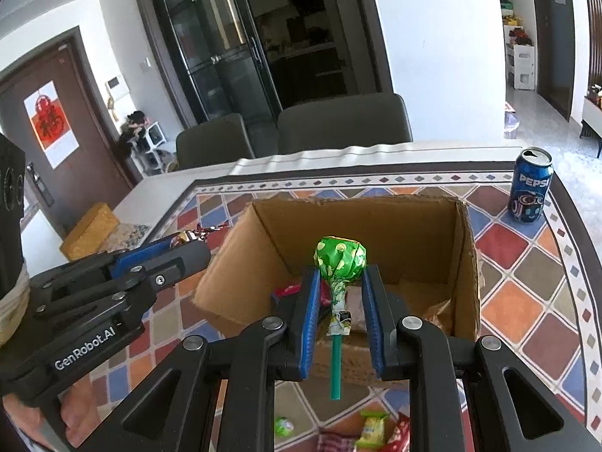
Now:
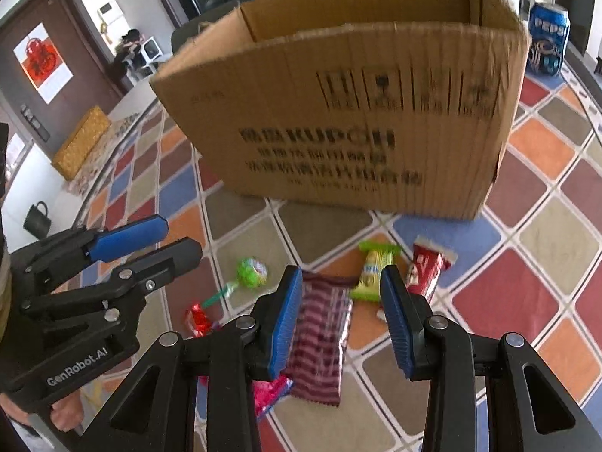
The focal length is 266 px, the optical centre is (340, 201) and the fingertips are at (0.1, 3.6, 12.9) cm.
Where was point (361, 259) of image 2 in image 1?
[362, 423]
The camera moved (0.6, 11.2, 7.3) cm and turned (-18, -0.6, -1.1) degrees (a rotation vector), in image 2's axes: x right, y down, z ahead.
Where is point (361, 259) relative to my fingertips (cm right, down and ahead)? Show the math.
Same point in image 1: (362, 423)
Lens distortion: too large to triangulate
Depth by eye ≈ 19.9 cm
Right of the camera ≈ 1.6 cm
Down from the camera ≈ 4.5 cm
Offset = (right, down, depth) − fingertips = (1.6, 4.5, 19.9) − (0.1, 3.6, 12.9) = (1.5, 0.9, 7.0) cm
If I closed now, would that point be between the fingertips? no
